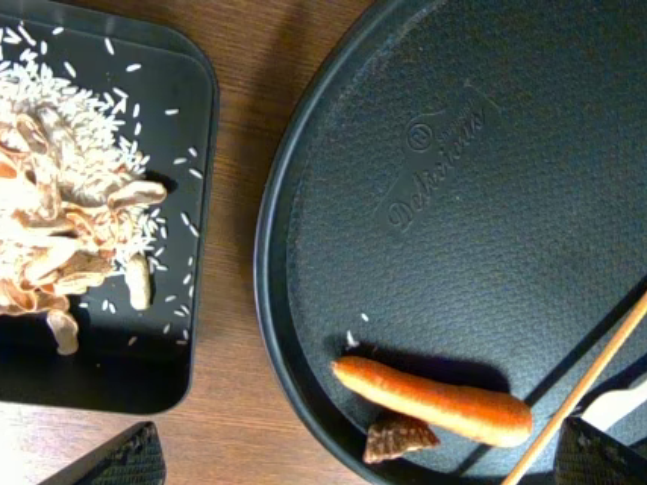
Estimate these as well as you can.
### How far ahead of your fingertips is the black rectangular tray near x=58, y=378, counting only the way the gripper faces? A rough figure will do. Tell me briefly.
I'd say 5 inches.

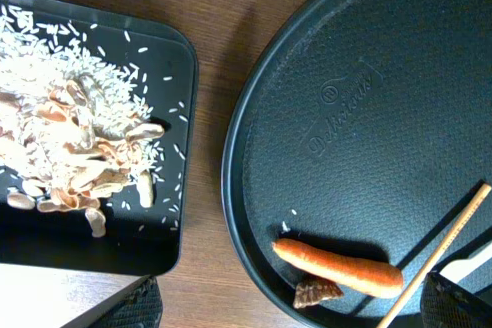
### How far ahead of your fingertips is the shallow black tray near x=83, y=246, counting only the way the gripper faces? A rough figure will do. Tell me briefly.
I'd say 6 inches.

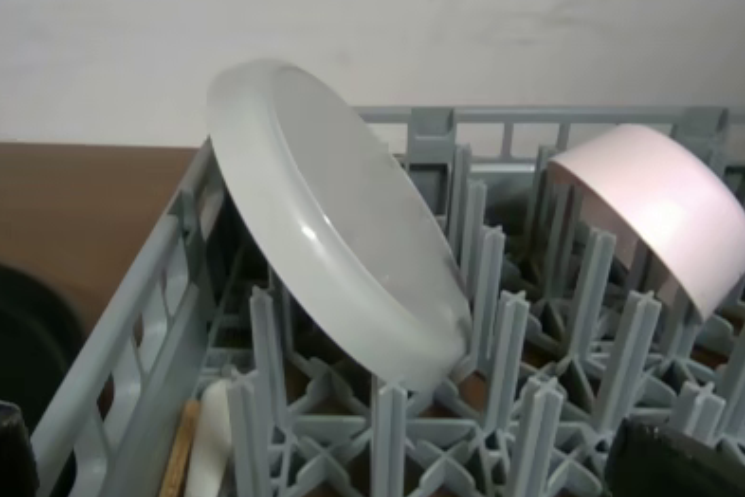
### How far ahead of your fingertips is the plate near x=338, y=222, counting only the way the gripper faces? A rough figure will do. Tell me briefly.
I'd say 6 inches.

